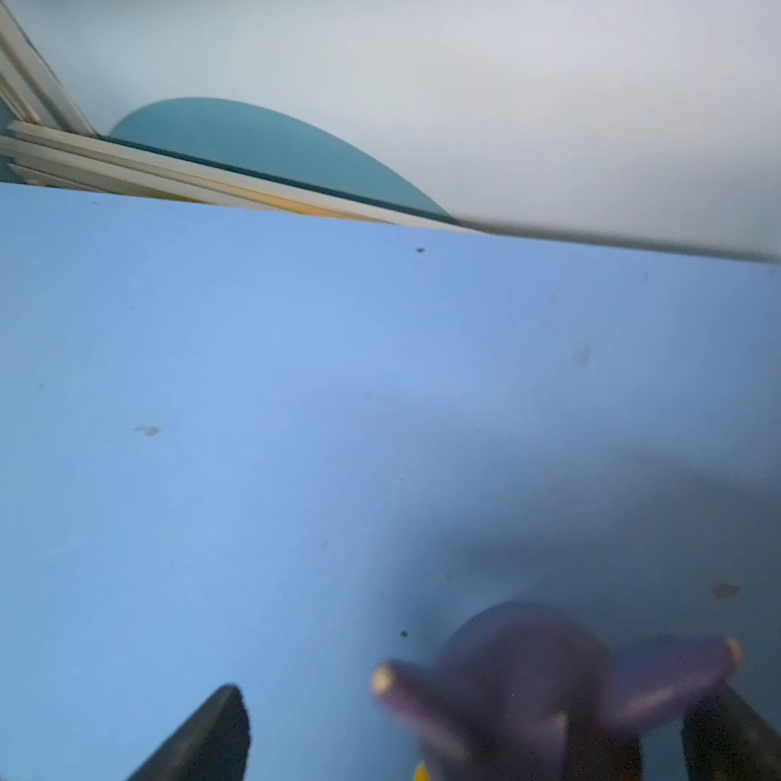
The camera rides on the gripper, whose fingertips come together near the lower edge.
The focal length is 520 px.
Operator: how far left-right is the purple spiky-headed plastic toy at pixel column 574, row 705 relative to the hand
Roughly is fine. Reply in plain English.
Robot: Centering the tool tip on the purple spiky-headed plastic toy at pixel column 574, row 705 calls for a sideways translation of 17 mm to the right.
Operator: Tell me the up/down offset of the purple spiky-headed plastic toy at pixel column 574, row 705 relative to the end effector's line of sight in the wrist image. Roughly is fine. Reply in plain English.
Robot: To line the gripper up with the purple spiky-headed plastic toy at pixel column 574, row 705 in its own frame, it must move 23 mm up.
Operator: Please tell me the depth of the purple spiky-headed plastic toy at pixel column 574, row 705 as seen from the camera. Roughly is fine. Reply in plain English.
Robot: In camera coordinates, the purple spiky-headed plastic toy at pixel column 574, row 705 has a depth of 72 mm.
